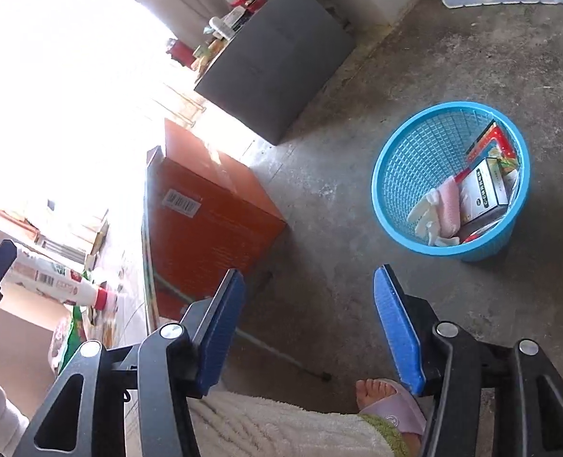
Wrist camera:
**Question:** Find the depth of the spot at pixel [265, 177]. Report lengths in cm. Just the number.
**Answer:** 112

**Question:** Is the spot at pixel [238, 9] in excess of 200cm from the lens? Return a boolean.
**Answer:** False

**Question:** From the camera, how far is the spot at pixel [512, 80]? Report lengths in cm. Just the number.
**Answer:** 49

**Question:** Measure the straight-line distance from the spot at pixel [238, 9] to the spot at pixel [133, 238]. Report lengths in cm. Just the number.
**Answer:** 93

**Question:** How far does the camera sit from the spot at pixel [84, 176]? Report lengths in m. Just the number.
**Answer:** 2.07

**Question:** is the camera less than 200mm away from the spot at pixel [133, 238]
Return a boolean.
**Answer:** False

